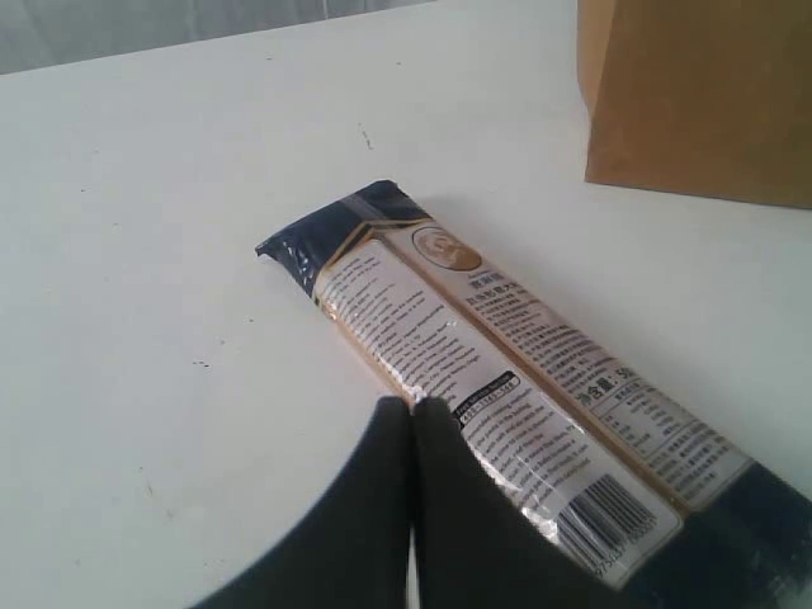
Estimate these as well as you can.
How far must the fingertips go to be at the noodle packet at (508,368)? Round it. Don't use digits. If it isn't there, say "None".

sixteen centimetres

